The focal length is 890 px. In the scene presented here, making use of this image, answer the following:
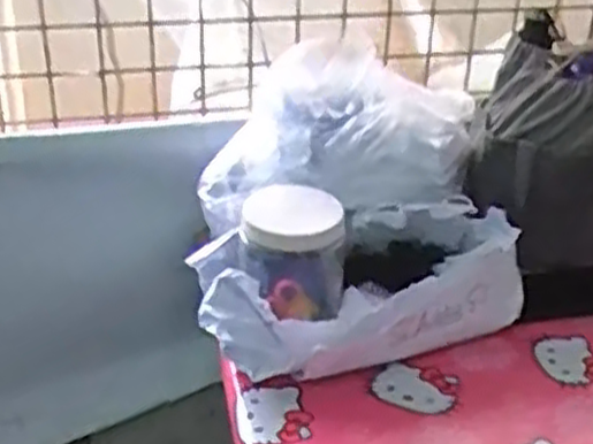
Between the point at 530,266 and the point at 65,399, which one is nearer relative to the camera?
the point at 530,266

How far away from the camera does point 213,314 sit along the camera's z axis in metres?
0.85

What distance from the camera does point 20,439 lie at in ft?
3.64

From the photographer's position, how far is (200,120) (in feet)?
3.55

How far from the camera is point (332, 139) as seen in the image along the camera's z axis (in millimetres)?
919

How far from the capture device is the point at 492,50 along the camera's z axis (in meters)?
1.10

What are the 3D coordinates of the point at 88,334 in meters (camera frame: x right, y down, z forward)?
(-0.254, 0.137, 1.109)

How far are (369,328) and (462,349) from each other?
118 mm

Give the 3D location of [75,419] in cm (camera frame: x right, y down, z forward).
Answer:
(-27.7, 24.8, 113.8)

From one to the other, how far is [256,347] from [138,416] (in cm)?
38.2

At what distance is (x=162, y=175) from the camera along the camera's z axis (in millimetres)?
1059

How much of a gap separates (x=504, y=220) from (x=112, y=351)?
1.702ft

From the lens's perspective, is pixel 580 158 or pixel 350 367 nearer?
pixel 350 367

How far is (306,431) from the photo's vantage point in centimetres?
80.3

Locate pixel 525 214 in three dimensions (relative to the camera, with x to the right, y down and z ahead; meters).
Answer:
(0.252, -0.008, 0.971)

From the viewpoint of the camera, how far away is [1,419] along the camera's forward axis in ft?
3.60

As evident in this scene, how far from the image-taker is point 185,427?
1.25m

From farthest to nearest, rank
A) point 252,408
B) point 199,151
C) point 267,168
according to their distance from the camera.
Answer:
point 199,151 → point 267,168 → point 252,408

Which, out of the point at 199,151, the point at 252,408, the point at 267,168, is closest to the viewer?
the point at 252,408

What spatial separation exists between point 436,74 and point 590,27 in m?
0.21

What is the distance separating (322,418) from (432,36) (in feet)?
1.69

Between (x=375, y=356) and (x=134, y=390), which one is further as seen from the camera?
(x=134, y=390)

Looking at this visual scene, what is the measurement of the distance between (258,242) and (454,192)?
0.793 ft
